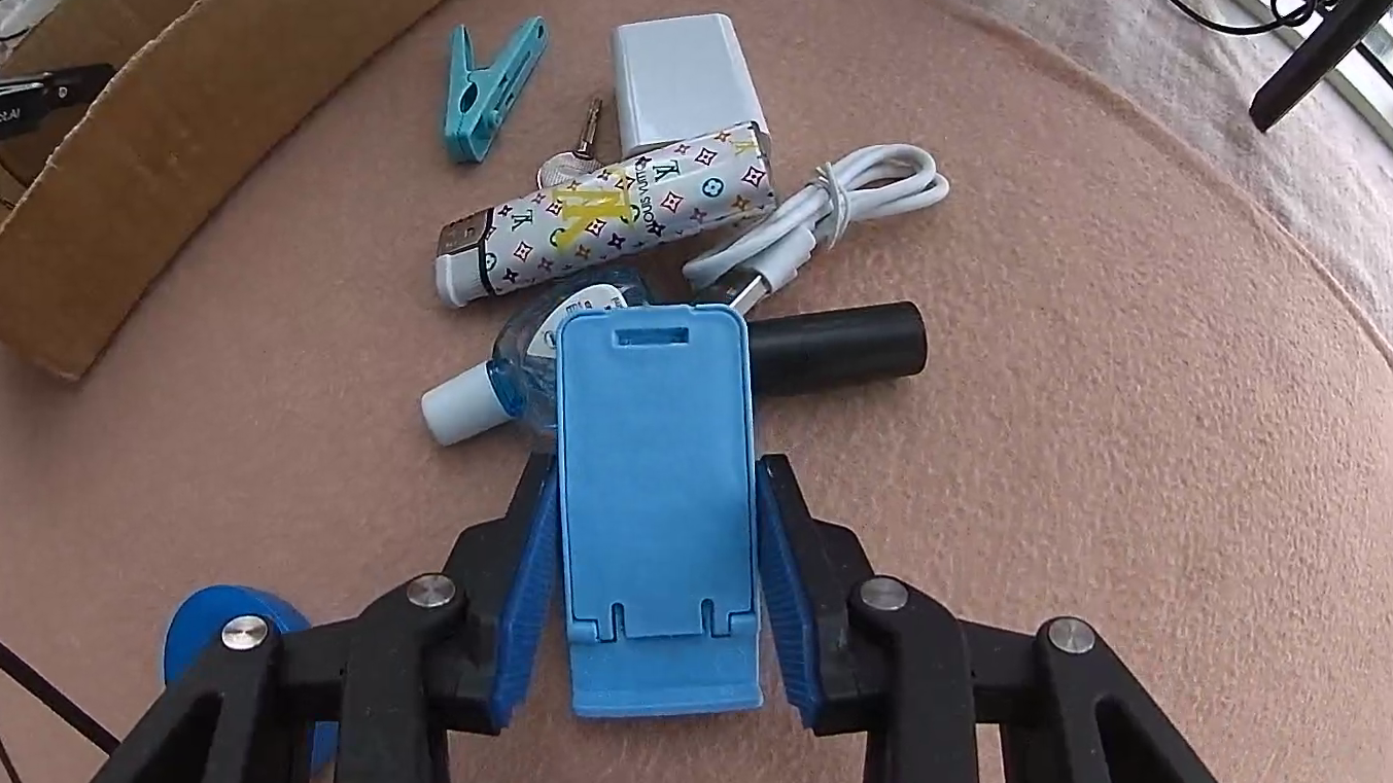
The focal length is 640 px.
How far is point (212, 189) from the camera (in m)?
0.165
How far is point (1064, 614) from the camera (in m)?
0.108
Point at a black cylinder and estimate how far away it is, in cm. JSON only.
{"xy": [839, 356], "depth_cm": 12.6}
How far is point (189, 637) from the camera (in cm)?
10.5
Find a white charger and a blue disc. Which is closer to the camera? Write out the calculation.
White charger: at (680, 83), depth ≈ 15.0 cm
Blue disc: at (205, 617), depth ≈ 10.8 cm
Depths: 10.8 < 15.0
Closer to the camera: blue disc
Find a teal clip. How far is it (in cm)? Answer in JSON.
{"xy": [489, 89], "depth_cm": 16.9}
